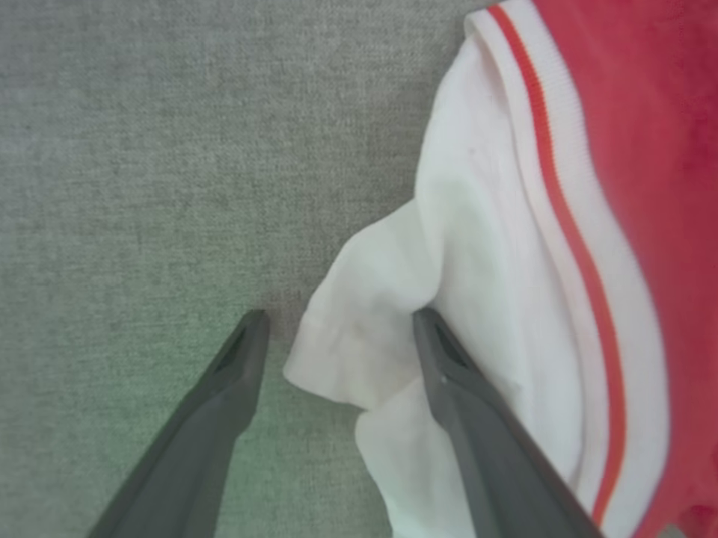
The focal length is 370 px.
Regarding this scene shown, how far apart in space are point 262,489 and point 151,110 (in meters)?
0.111

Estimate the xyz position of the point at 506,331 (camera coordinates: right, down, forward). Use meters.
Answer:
(0.033, 0.014, 0.082)

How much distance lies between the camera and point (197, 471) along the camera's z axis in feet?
0.201

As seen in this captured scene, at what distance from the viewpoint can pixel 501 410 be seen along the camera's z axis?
70 millimetres

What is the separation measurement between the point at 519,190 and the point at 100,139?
0.107 metres

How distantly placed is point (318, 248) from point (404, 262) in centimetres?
2.4

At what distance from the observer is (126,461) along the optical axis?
0.104 meters

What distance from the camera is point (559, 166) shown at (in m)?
0.090

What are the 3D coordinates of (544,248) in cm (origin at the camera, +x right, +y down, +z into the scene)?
(4.5, -0.5, 9.1)

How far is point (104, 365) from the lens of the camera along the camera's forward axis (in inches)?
3.86

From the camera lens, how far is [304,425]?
0.349 ft

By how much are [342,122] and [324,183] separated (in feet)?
0.054

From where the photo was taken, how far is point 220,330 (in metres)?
0.099

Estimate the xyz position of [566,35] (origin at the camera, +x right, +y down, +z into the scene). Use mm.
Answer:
(51, -57, 87)

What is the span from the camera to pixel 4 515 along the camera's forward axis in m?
0.103

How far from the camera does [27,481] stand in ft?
0.335

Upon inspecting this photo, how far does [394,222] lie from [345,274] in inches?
0.73

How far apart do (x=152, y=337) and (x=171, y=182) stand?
0.138ft
